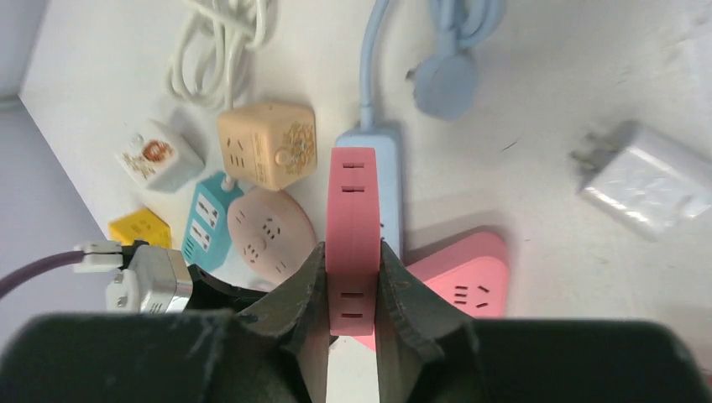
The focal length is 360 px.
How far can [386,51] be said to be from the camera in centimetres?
24.3

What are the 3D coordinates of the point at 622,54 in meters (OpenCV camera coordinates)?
(0.131, -0.074, 0.176)

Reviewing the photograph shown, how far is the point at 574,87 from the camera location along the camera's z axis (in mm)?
193

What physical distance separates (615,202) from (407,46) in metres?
0.150

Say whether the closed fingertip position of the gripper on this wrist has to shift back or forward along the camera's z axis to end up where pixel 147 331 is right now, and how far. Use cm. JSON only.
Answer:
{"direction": "back", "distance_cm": 11.5}

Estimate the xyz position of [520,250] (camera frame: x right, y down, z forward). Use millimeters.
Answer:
(112, 31, 248)

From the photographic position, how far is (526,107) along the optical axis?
0.210 metres

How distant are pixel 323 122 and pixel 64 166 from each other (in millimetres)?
688

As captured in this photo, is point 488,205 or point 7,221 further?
point 7,221

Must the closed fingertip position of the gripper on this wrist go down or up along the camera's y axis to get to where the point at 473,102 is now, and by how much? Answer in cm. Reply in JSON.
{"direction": "up", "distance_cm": 8.2}

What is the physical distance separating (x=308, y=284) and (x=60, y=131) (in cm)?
76.1

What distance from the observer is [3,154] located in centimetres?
68.2

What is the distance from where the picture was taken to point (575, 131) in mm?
201

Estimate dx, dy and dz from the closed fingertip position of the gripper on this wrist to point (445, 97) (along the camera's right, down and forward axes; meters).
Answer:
(0.054, -0.081, 0.064)

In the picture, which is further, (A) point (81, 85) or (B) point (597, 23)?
(A) point (81, 85)

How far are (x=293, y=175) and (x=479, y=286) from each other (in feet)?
0.538

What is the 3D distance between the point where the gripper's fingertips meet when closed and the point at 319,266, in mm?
36

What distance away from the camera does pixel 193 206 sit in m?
0.415

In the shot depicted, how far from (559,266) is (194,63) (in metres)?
0.345

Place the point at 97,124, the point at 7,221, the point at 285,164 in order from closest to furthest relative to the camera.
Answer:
the point at 285,164 → the point at 97,124 → the point at 7,221

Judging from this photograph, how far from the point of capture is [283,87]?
0.307 meters

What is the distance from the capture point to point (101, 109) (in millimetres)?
516

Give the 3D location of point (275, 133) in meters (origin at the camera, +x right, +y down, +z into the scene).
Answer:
(-0.059, -0.052, 0.267)

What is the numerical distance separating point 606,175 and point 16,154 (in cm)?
94.0

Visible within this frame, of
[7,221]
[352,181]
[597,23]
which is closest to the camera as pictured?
[352,181]

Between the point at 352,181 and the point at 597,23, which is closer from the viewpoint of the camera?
the point at 352,181

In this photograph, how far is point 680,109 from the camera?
173 mm
